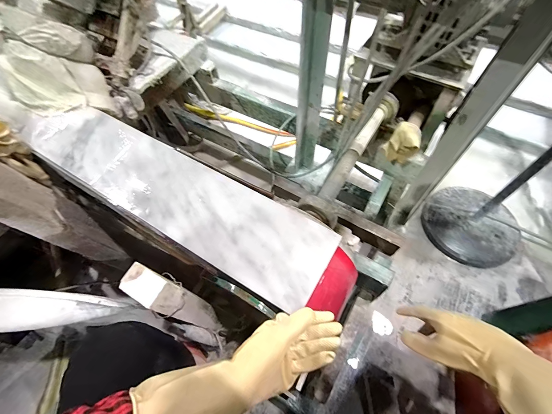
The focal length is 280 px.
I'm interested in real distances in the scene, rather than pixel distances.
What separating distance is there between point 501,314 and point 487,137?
129.9 centimetres

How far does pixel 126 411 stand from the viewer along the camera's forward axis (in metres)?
0.290

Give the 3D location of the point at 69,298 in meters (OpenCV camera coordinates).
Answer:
(-0.381, 0.170, 0.512)

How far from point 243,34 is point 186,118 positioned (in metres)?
1.115

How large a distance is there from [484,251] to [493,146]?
2.194ft

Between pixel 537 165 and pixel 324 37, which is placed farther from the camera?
pixel 537 165

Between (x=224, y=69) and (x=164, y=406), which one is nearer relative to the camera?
(x=164, y=406)

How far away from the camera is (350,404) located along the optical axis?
95.1 cm

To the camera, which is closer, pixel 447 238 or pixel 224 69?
pixel 447 238

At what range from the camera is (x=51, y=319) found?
50.6 cm

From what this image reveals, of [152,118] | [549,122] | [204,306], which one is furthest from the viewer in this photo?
[549,122]

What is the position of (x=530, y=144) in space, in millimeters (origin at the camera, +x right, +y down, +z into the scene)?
(1374, -335, 1496)

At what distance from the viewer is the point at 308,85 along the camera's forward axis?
698mm

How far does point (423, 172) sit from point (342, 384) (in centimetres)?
78.5

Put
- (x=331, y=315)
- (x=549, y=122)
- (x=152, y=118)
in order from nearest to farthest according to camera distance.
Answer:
(x=331, y=315)
(x=152, y=118)
(x=549, y=122)

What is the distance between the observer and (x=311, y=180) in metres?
0.992

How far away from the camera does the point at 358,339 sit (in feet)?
3.518

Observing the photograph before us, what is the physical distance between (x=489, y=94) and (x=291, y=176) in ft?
1.798

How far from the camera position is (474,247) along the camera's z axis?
1204mm

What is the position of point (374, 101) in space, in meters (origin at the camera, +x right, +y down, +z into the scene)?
(0.214, -0.229, 0.601)

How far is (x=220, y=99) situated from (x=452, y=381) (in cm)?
137.2

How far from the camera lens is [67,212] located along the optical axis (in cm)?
65.1

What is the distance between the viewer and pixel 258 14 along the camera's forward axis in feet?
7.414
